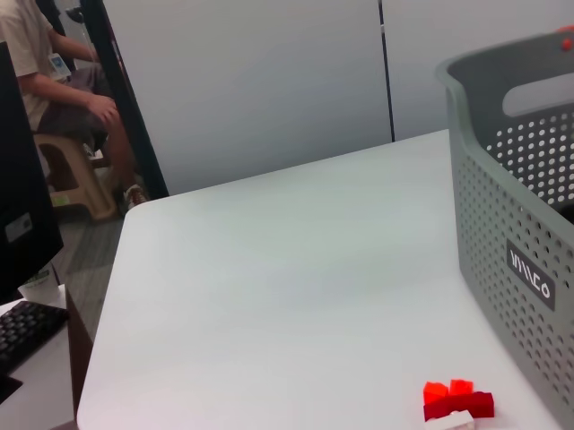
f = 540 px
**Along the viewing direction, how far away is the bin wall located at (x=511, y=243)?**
about 35.2 cm

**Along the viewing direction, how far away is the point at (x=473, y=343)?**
about 43.7 cm

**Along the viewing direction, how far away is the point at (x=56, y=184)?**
about 250.4 cm

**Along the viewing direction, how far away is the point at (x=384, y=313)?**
about 48.7 cm

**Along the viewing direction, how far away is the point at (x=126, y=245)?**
about 68.5 cm

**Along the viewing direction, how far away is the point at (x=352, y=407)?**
about 40.8 cm

